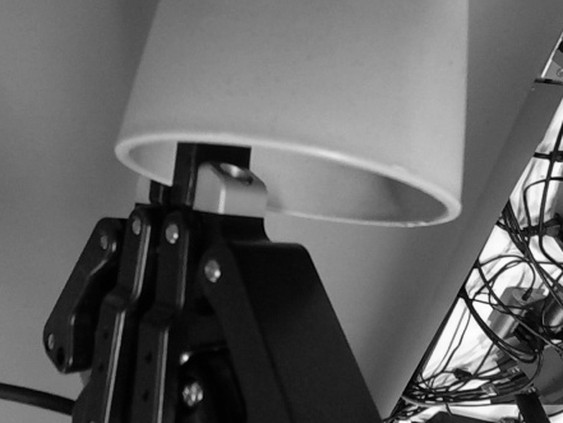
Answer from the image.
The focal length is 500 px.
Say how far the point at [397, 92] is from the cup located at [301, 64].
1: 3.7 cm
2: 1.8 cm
2

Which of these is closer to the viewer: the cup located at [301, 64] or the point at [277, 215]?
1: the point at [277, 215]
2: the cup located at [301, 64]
2

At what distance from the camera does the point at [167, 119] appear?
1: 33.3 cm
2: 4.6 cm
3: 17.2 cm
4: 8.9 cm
4

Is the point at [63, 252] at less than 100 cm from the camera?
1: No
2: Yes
2

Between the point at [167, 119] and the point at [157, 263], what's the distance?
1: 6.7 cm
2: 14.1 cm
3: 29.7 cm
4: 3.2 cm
1

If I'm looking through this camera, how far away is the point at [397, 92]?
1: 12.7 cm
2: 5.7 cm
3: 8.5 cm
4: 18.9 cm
3

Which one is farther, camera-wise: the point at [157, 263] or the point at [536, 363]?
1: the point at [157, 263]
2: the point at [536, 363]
2

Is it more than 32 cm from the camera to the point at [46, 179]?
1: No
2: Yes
2

